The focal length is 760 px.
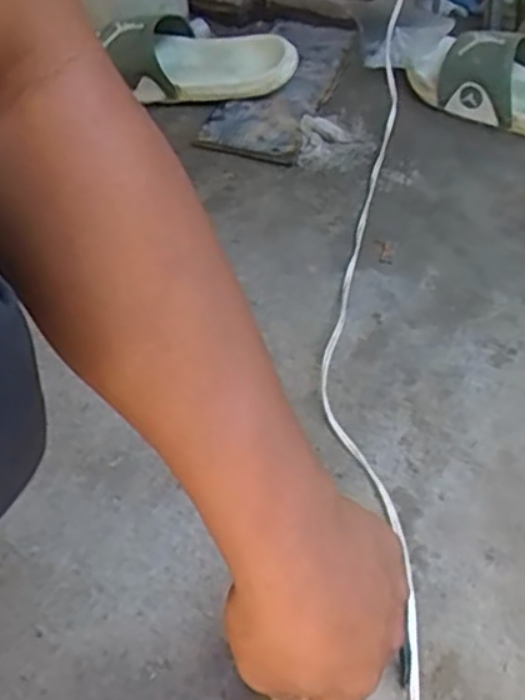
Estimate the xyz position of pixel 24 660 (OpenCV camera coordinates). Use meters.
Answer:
(-0.152, 0.199, 0.498)

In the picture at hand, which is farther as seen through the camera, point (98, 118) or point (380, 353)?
point (380, 353)

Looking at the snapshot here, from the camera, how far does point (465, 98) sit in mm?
865

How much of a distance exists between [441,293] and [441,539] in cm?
24.6

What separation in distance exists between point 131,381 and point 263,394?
55 millimetres

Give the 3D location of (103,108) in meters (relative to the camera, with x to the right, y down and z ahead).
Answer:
(-0.061, -0.093, 0.293)

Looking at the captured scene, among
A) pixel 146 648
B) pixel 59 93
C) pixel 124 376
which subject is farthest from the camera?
pixel 146 648

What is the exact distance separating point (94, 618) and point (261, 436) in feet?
0.87

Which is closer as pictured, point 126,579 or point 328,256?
point 126,579

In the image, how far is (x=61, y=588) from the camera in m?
0.53

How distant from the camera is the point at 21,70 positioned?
272mm

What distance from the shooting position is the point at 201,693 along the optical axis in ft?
1.57

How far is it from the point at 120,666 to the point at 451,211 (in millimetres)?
532

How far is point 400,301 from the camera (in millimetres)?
689

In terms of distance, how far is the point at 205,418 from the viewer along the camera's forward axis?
1.027 feet

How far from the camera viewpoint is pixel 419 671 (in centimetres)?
47.9

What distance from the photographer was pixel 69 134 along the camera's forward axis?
284 mm

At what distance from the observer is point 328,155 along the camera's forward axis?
842 millimetres

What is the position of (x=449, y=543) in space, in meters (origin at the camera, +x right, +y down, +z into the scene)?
(0.134, 0.138, 0.542)

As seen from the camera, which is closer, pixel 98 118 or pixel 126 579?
pixel 98 118

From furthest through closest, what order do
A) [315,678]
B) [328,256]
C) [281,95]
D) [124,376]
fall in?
[281,95]
[328,256]
[315,678]
[124,376]

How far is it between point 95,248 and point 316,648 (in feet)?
0.67

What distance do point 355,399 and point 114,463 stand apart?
19.8 cm
